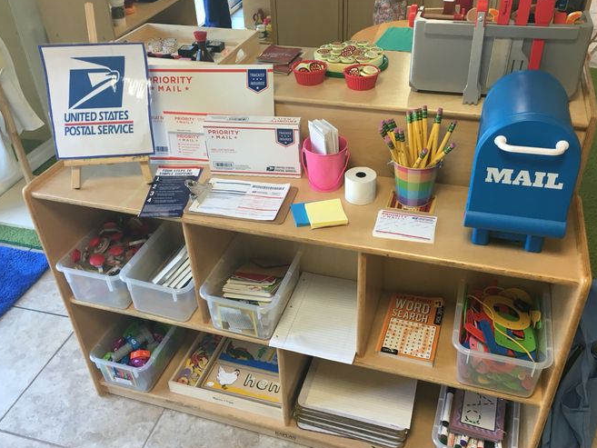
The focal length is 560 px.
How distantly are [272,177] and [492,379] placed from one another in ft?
2.51

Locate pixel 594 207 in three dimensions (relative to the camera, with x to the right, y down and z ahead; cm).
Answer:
(145, -8, 275)

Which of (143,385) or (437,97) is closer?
(437,97)

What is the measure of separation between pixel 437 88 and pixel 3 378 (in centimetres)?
183

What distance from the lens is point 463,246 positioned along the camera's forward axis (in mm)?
1262

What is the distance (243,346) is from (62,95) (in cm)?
102

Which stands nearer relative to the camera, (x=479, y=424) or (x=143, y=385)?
(x=479, y=424)

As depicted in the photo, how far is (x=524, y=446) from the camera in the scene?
5.02 feet

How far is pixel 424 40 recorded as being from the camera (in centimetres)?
135

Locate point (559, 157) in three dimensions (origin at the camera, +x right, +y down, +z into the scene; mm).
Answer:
(506, -129, 1090)

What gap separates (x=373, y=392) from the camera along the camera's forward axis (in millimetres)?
1724

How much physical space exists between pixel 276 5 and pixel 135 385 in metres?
3.14

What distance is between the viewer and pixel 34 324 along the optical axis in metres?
2.28

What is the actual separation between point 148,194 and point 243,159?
0.27 meters

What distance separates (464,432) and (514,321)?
36cm

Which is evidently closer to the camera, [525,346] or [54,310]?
[525,346]

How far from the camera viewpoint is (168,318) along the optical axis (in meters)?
1.67

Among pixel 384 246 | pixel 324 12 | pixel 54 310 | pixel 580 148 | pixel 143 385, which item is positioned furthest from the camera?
pixel 324 12

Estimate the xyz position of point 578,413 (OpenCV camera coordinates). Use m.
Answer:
(0.74, 0.50, 1.48)

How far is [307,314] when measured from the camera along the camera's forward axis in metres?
1.63

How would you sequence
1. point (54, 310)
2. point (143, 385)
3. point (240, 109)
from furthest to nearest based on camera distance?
point (54, 310) → point (143, 385) → point (240, 109)

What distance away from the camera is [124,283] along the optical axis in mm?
1668

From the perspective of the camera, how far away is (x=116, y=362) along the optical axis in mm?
1854
